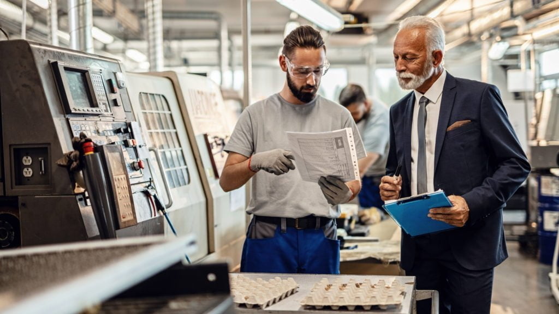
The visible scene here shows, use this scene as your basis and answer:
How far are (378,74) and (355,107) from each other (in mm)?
11248

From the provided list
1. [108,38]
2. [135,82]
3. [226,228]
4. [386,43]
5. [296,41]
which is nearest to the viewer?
[296,41]

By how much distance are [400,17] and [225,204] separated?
25.2 feet

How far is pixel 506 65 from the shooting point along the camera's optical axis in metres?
15.9

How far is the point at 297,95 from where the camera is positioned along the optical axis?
2375mm

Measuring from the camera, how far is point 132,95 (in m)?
2.97

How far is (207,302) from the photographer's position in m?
0.99

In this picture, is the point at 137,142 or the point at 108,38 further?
the point at 108,38

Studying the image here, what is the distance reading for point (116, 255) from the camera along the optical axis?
0.85 metres

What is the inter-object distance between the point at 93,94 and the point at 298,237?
1.02 meters

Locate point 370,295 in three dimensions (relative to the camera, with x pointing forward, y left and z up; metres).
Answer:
(1.59, -0.25, -0.38)

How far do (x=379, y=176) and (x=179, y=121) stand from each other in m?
2.16

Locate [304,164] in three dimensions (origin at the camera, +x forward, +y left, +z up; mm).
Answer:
(2221, -96, -29)

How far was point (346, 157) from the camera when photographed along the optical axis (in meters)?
2.12

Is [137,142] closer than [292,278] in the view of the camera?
No

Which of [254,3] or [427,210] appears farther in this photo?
[254,3]

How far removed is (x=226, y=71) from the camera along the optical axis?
10.7m

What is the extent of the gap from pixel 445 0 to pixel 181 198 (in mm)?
6251

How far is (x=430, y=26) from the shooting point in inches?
86.4

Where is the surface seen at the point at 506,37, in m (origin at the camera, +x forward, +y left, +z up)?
(8.11, -3.21, 1.69)

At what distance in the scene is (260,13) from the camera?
11.1 metres

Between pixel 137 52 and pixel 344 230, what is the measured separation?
24.8ft

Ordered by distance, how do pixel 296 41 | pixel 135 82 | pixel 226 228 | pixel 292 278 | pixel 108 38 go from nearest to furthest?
pixel 292 278, pixel 296 41, pixel 135 82, pixel 226 228, pixel 108 38
